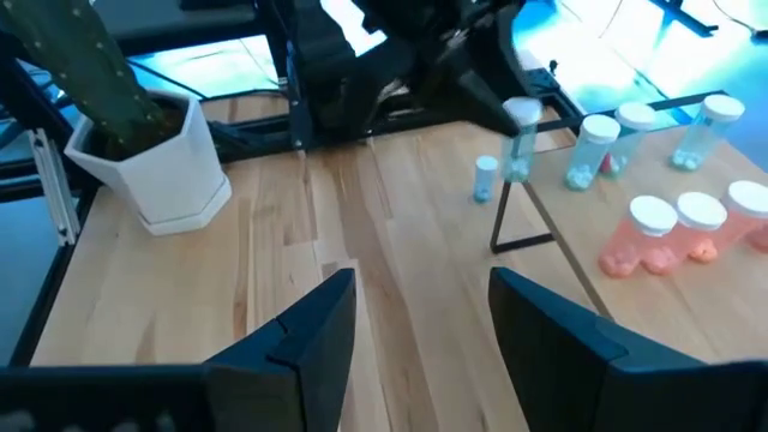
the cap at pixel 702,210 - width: 1.1 in
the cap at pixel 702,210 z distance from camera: 9.2 in
